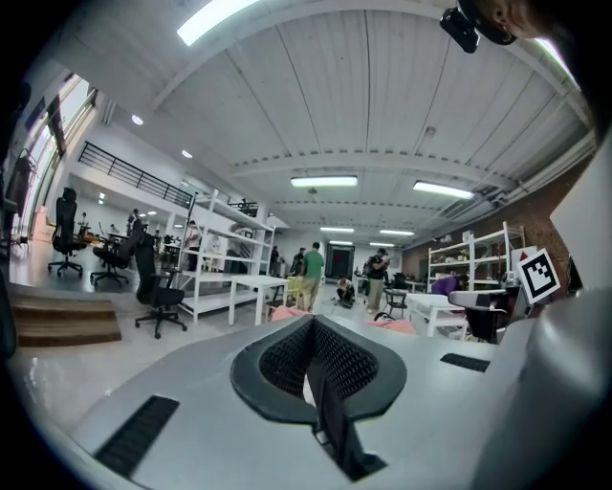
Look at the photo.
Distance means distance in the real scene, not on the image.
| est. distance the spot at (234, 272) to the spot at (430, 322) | 3.86 m |
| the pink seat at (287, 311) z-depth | 0.63 m |
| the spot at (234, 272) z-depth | 3.36 m |
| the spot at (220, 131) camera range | 1.71 m |
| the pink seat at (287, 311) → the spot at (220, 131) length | 2.68 m |
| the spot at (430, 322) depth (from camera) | 1.18 m |
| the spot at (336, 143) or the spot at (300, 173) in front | The spot at (336, 143) |
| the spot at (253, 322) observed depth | 2.11 m |
